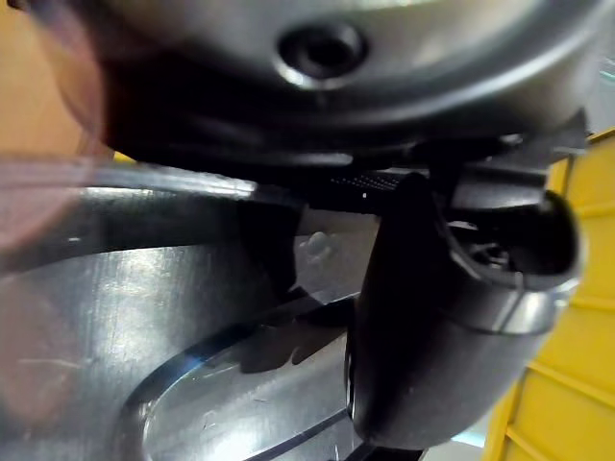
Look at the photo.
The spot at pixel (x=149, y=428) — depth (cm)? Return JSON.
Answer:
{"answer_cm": 8.8}
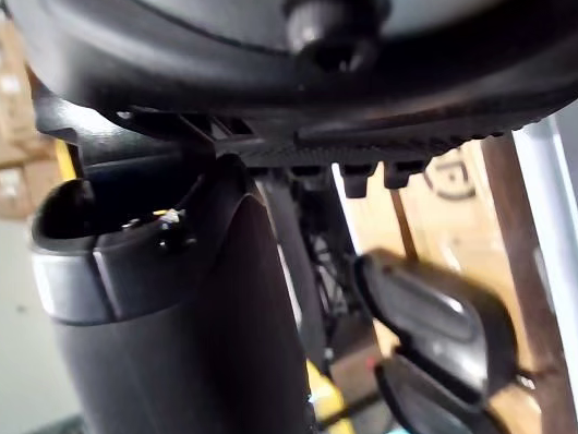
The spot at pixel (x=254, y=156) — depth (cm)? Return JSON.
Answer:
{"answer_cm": 8.2}
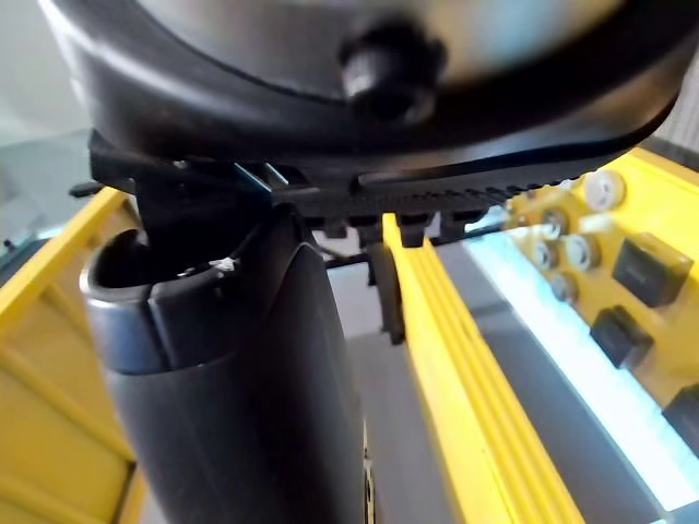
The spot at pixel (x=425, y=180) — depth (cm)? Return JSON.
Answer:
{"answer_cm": 6.9}
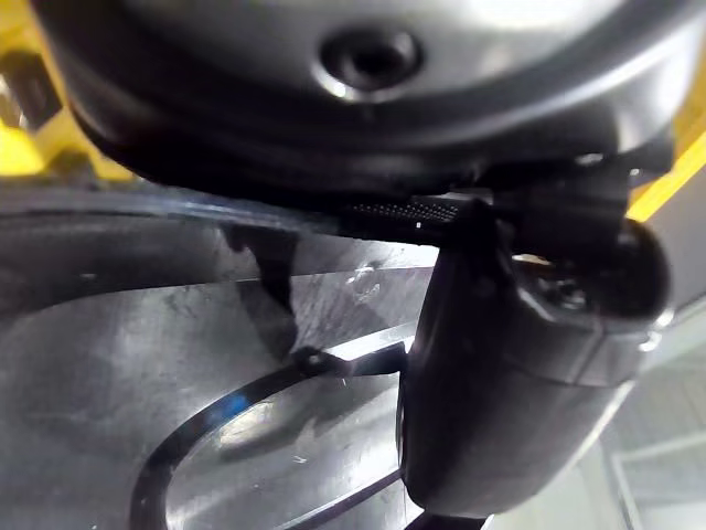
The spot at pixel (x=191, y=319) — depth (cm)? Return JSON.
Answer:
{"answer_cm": 8.2}
